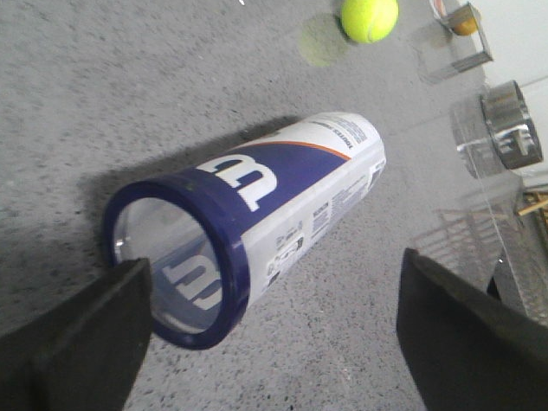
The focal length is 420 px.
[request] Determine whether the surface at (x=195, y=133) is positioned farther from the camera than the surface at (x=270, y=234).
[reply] yes
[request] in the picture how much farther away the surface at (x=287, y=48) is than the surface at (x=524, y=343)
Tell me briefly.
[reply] The surface at (x=287, y=48) is 32.9 centimetres farther back.
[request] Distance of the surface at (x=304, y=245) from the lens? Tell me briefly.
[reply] Maybe 21.7 centimetres.
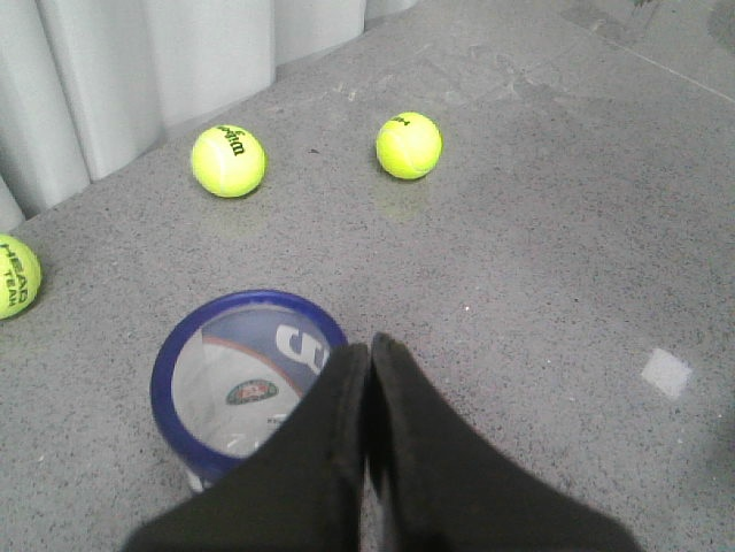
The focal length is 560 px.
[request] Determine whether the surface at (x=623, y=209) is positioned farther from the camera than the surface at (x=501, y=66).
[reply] no
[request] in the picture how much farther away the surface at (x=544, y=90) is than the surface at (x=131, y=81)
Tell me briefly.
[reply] The surface at (x=544, y=90) is 20.6 centimetres farther back.
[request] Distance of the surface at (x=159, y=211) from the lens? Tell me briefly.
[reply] Maybe 53.1 centimetres.
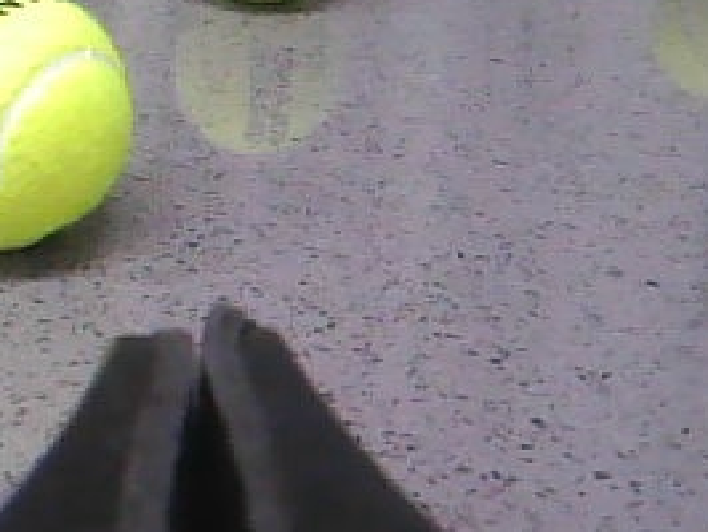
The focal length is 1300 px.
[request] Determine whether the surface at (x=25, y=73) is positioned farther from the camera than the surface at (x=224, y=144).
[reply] no
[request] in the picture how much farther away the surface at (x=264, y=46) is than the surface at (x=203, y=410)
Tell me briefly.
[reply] The surface at (x=264, y=46) is 35.6 centimetres farther back.
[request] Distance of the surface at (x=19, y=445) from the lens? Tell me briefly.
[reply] Maybe 25.5 centimetres.
